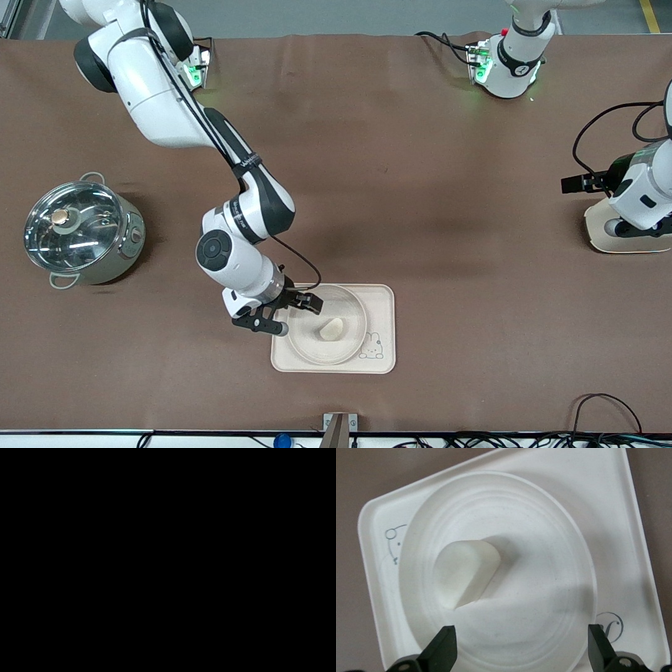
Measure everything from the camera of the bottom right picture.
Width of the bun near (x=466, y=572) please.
approximately 4.9 cm
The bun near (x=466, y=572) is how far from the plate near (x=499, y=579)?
approximately 4.2 cm
